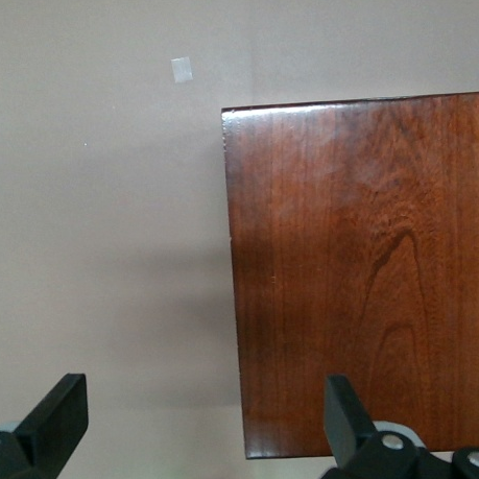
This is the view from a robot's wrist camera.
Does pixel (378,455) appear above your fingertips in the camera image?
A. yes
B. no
B. no
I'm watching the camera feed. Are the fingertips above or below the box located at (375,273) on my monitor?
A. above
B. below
B. below
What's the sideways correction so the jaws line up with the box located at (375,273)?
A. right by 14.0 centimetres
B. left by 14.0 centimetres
A. right by 14.0 centimetres
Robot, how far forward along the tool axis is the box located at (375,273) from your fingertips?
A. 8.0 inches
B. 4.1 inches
A. 8.0 inches
